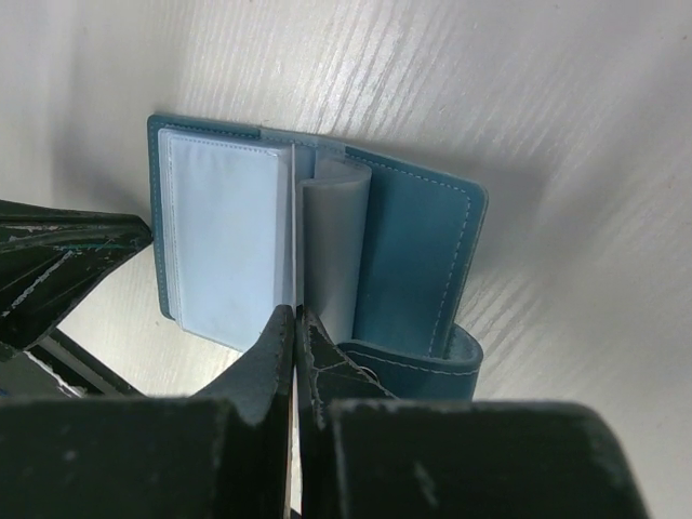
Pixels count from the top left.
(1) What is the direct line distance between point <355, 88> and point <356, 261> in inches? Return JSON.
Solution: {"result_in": 2.4}
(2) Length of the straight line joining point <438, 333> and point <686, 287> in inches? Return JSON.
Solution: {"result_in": 2.9}
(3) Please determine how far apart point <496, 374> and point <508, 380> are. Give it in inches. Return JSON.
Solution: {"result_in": 0.2}
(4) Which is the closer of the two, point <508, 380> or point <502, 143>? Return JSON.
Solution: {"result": "point <502, 143>"}
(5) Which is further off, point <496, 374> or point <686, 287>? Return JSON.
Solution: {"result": "point <496, 374>"}
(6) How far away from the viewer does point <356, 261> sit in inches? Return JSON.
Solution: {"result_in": 6.7}
